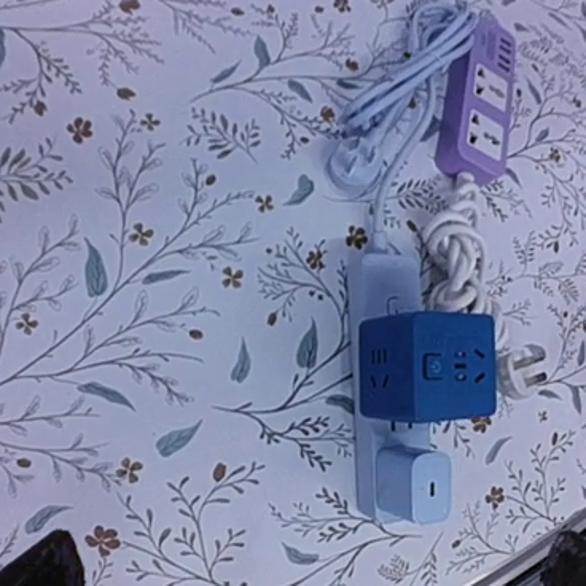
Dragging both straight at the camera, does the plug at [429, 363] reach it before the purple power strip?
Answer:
Yes.
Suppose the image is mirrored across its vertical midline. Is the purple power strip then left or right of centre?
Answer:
Left.
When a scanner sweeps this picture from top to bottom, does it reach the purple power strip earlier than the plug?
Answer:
Yes.
